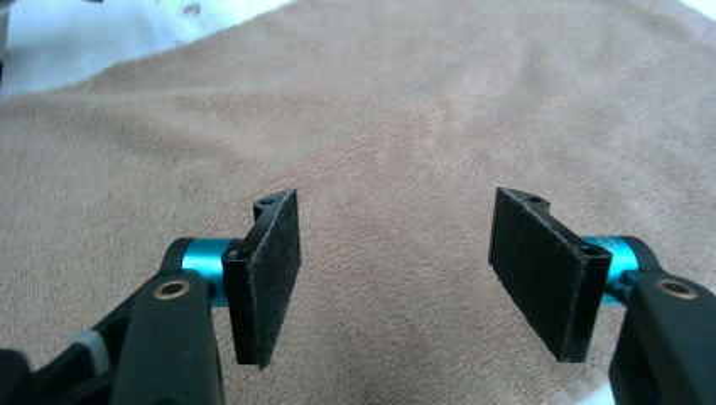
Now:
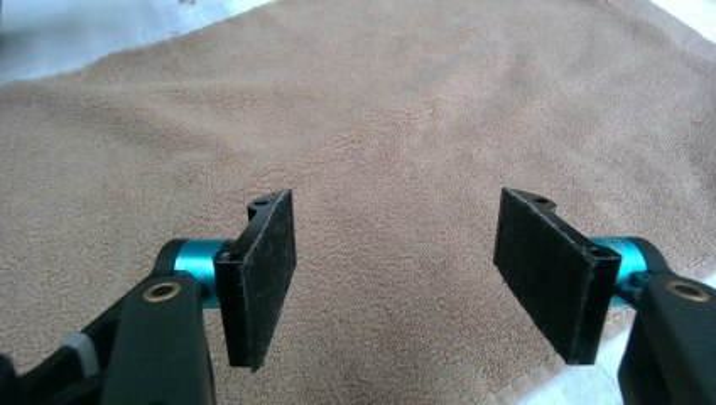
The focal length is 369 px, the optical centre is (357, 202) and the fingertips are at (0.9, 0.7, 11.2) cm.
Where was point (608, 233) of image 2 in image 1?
[632, 233]
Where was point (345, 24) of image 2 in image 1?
[352, 28]
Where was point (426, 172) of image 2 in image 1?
[442, 175]
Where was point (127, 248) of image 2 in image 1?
[132, 261]
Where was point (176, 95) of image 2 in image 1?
[181, 103]
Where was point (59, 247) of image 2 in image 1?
[62, 260]
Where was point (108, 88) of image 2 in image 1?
[113, 98]
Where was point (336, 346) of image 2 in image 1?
[354, 361]
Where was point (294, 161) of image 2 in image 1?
[304, 166]
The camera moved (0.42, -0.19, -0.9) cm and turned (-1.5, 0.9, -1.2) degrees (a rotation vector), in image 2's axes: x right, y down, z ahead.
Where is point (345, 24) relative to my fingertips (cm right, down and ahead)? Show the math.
Match in image 1: (352, 28)
Lens distortion: small
Without the rotation = (352, 28) rotated by (1.5, -0.9, 1.2) degrees = (350, 16)
Shift in y = 16 - 24 = -8 px, too small to triangulate
Depth: about 29.1 cm
Right of the camera = (x - centre x) * depth / focal length = (345 - 357) * 29.1 / 369 = -0.9 cm
Down from the camera = (y - centre y) * depth / focal length = (24 - 202) * 29.1 / 369 = -14.0 cm
From the fingertips = (right, down, depth) - fingertips = (-0.9, -14.0, 29.1) - (0.9, 0.7, 11.2) = (-1.8, -14.7, 17.9) cm
Between the fingers? no
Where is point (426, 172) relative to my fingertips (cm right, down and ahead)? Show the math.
Match in image 1: (442, 175)
Lens distortion: small
Without the rotation = (442, 175) rotated by (1.5, -0.9, 1.2) degrees = (437, 167)
Shift in x = 437 - 426 = 11 px
Pixels from centre = 437 - 357 = 80 px
Depth = (focal length * move right - pixels from centre * move ahead) / shift = (369 * 0.42 - 80 * (-0.9)) / 11 = (154.98 - (-72)) / 11 = 226.98 / 11 = 20.6 cm
Right of the camera = (x - centre x) * depth / focal length = (426 - 357) * 20.6 / 369 = 3.9 cm
Down from the camera = (y - centre y) * depth / focal length = (172 - 202) * 20.6 / 369 = -1.7 cm
From the fingertips = (right, down, depth) - fingertips = (3.9, -1.7, 20.6) - (0.9, 0.7, 11.2) = (3.0, -2.4, 9.4) cm
Between the fingers? no
